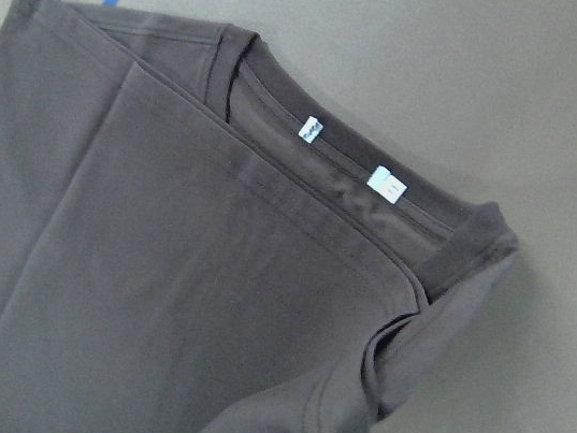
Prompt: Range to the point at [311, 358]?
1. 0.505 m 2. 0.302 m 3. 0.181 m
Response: 2. 0.302 m

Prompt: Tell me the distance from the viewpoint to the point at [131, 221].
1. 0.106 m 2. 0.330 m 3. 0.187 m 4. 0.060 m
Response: 2. 0.330 m

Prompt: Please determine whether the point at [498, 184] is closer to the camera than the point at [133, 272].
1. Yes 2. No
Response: 1. Yes

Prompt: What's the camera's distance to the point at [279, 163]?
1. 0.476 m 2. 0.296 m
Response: 2. 0.296 m

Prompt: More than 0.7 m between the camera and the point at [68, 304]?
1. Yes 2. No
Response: 2. No

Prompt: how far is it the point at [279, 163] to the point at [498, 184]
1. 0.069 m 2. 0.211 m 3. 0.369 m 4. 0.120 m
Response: 4. 0.120 m

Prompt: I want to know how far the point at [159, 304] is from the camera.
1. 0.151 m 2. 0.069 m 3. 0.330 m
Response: 3. 0.330 m

